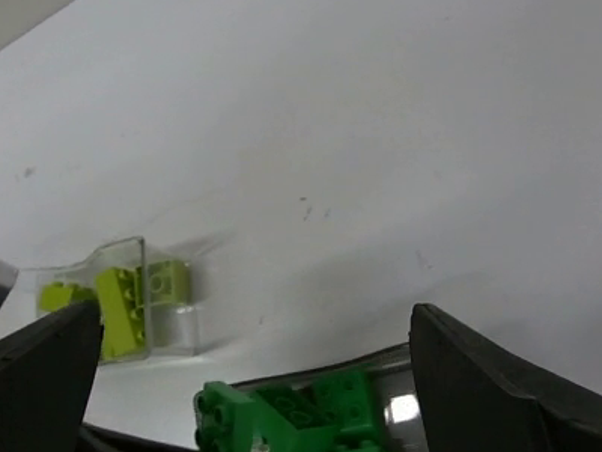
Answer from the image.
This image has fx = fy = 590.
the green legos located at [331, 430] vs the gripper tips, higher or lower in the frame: lower
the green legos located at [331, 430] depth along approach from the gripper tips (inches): 2.2
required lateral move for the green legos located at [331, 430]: right
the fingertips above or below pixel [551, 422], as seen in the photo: above
